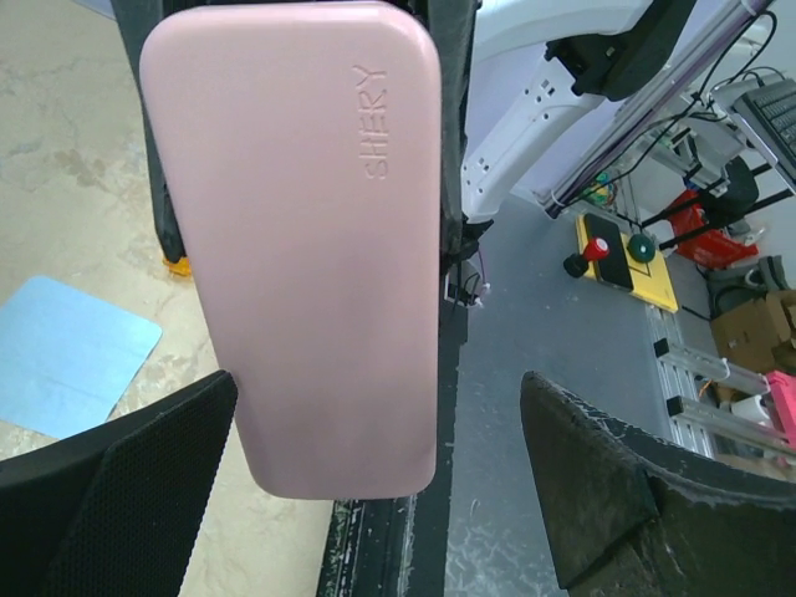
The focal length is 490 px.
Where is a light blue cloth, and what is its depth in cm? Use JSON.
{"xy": [72, 348], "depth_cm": 46.6}
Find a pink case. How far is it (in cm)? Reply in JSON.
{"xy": [294, 112], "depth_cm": 10.8}
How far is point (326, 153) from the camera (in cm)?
11.3
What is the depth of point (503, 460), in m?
0.61
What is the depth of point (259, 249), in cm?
12.6
